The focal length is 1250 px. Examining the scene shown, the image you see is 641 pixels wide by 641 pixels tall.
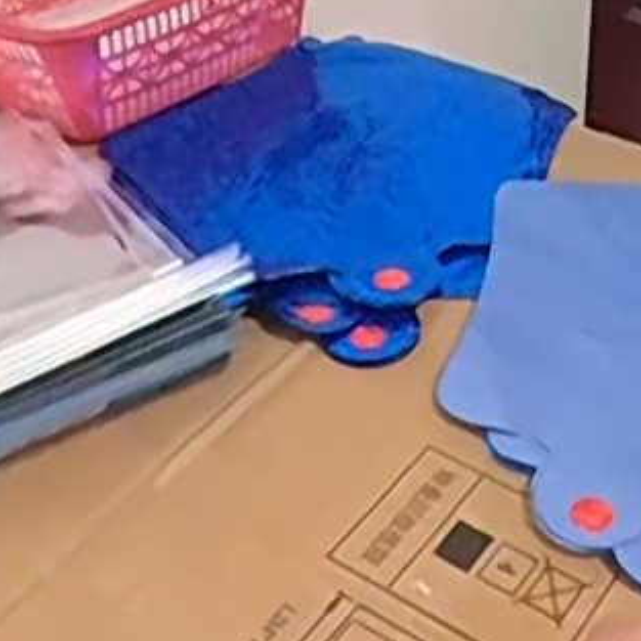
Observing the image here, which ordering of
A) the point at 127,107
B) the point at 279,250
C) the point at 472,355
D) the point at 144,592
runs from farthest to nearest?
the point at 127,107
the point at 279,250
the point at 472,355
the point at 144,592

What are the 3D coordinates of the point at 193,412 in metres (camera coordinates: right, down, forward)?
(-0.050, 0.036, 0.512)

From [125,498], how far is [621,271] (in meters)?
0.24

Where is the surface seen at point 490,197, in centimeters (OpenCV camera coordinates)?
(8.2, -5.9, 59.9)

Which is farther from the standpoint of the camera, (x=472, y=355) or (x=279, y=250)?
(x=279, y=250)

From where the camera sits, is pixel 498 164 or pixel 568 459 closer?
pixel 568 459

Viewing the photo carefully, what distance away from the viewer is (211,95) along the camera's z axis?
2.333 feet

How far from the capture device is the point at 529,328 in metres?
0.53

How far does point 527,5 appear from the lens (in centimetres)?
141.5

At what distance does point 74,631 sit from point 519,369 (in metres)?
0.20

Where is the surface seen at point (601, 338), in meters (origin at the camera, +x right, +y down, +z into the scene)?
(0.118, 0.008, 0.522)

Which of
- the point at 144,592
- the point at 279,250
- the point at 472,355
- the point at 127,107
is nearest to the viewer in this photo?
the point at 144,592

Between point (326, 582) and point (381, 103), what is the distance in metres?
0.33

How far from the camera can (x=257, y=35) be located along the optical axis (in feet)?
2.41

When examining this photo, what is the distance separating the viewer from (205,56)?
2.319 feet

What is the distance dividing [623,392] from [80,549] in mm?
214

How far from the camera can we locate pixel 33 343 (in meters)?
0.53

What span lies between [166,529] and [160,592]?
27 mm

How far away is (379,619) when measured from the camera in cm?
43.3

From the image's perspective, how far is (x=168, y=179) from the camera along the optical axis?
0.64 m

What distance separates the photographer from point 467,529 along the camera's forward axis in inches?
18.05

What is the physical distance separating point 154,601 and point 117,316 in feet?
0.48

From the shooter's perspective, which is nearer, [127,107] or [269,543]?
[269,543]
